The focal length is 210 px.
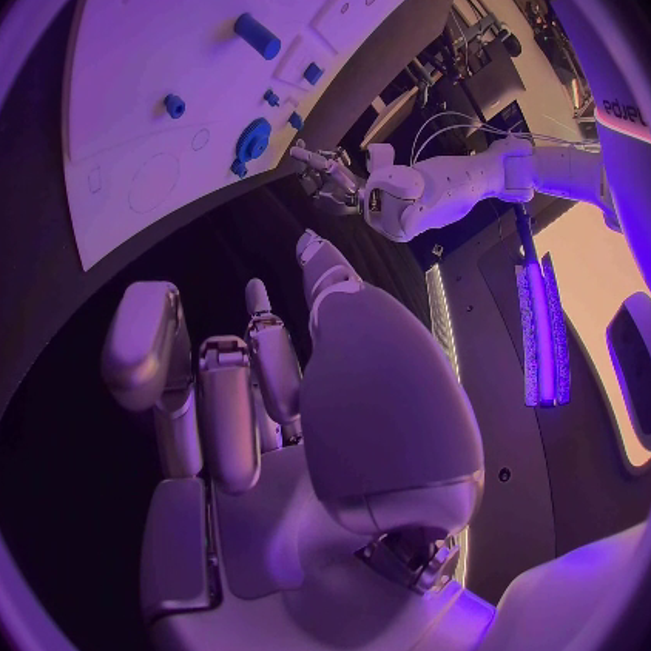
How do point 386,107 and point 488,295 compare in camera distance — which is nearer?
point 386,107

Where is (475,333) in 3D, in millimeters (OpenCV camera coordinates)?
(1450, 69, 1722)

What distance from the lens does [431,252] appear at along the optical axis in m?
2.84

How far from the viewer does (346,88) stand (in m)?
0.34

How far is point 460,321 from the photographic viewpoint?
1960mm

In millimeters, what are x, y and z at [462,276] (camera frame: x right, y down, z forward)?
(1708, -478, 2273)

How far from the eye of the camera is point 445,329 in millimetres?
2101

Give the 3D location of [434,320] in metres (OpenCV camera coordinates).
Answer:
(1.310, -0.049, 2.331)

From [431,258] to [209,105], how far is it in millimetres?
3290

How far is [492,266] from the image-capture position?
190.3 centimetres

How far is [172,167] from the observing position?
0.16 meters

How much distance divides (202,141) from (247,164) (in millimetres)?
145

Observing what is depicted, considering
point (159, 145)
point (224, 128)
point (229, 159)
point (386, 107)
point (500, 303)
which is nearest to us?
point (159, 145)

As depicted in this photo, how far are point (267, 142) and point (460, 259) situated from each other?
9.674ft

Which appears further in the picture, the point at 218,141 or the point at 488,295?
the point at 488,295

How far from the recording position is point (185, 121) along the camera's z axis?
0.430ft

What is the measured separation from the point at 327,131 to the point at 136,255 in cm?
54.2

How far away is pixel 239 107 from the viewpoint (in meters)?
0.18

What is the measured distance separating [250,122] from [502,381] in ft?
6.29

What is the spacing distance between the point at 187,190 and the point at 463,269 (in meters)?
2.91

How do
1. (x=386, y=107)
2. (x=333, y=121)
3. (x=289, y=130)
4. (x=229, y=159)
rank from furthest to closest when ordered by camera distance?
(x=386, y=107) → (x=333, y=121) → (x=289, y=130) → (x=229, y=159)

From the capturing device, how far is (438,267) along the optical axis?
2.80 meters

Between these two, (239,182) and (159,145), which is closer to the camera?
(159,145)
